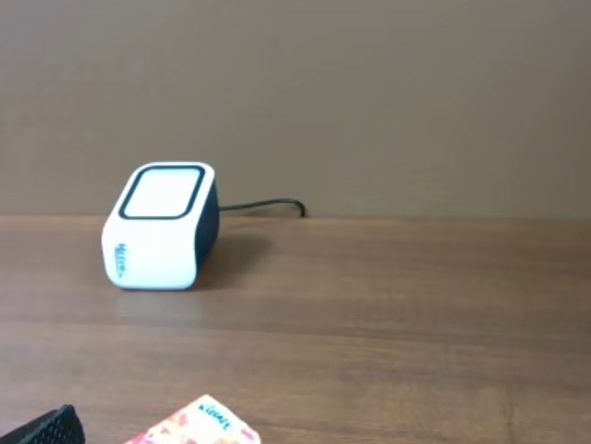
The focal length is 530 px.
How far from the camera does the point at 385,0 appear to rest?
0.534 metres

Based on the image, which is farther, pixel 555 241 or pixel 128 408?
pixel 555 241

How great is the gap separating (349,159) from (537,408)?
13.84 inches

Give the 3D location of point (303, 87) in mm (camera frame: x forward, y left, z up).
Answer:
(585, -10, 146)

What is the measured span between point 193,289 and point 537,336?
30.8 centimetres

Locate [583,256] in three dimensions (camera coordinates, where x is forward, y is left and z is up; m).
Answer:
(0.510, -0.290, -0.034)

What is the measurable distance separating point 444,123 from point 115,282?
0.375 meters

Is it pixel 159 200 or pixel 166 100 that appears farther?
pixel 166 100

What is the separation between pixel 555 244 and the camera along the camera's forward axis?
21.10 inches

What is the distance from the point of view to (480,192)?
596 mm

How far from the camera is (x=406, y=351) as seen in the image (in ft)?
1.308

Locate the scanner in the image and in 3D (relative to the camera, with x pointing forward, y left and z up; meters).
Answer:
(159, 226), at (0.498, 0.123, -0.005)

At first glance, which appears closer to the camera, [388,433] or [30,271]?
[388,433]

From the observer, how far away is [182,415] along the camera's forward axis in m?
0.311

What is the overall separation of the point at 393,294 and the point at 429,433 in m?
0.166

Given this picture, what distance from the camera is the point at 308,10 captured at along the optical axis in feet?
1.810

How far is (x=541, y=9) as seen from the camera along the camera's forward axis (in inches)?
20.04

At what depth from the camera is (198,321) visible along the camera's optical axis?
1.504 ft
